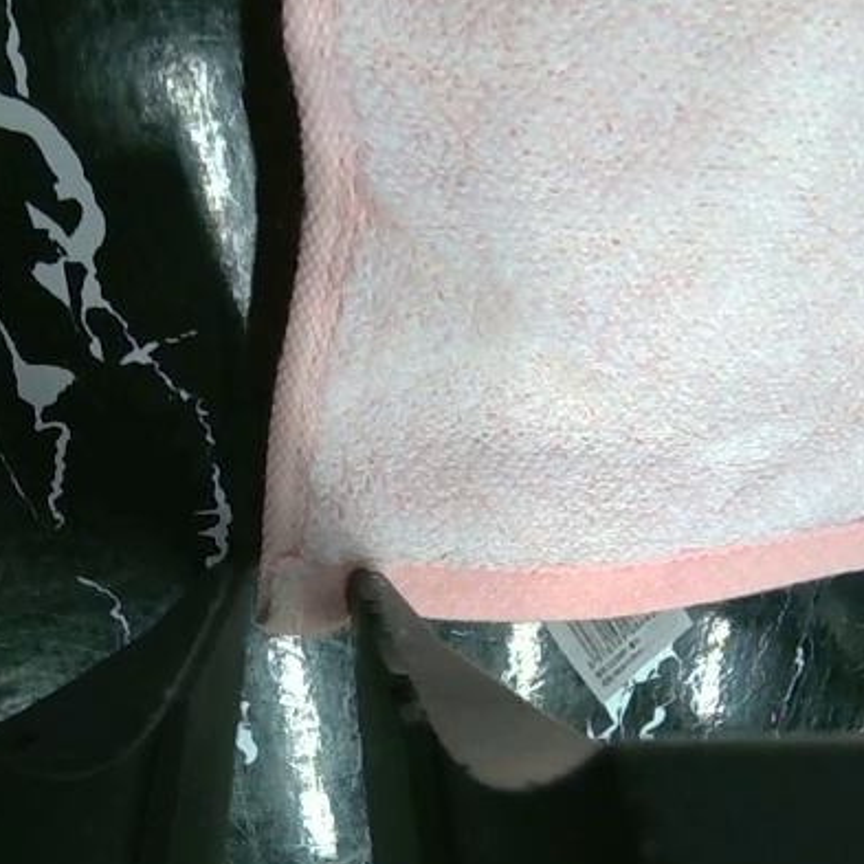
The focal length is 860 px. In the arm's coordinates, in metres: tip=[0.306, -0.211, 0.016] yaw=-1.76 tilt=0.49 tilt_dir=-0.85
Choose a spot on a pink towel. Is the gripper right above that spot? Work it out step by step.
Pink towel: at (647, 322)
Spot straight below the gripper: (292, 587)
Offset right in the picture ≈ 0.058 m
Offset up in the picture ≈ 0.046 m
Picture right, in the arm's axes = (cos(yaw), sin(yaw)) = (cos(-1.76), sin(-1.76)) = (-0.188, -0.982)
Picture up, in the arm's axes = (-sin(yaw), cos(yaw)) = (0.982, -0.188)
Move = offset right × picture right + offset up × picture up = 0.058 × (-0.188, -0.982) + 0.046 × (0.982, -0.188) = (0.034, -0.066) m
New position = tip + move = (0.306, -0.211) + (0.034, -0.066) = (0.340, -0.277) m
Distance to move = √(0.034² + (-0.066)²) = 0.074 m
Lined up (within 0.02 m)? 0.074 ≥ 0.02, so no
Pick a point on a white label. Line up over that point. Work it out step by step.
White label: at (614, 649)
Spot straight below the gripper: (292, 587)
Offset right in the picture ≈ 0.078 m
Offset up in the picture ≈ -0.035 m
Picture right, in the arm's axes = (cos(yaw), sin(yaw)) = (cos(-1.76), sin(-1.76)) = (-0.188, -0.982)
Picture up, in the arm's axes = (-sin(yaw), cos(yaw)) = (0.982, -0.188)
Move = offset right × picture right + offset up × picture up = 0.078 × (-0.188, -0.982) + (-0.035) × (0.982, -0.188) = (-0.049, -0.070) m
New position = tip + move = (0.306, -0.211) + (-0.049, -0.070) = (0.257, -0.281) m
Distance to move = √((-0.049)² + (-0.070)²) = 0.085 m
Lined up to begin with (within 0.02 m)? 0.085 ≥ 0.02, so no
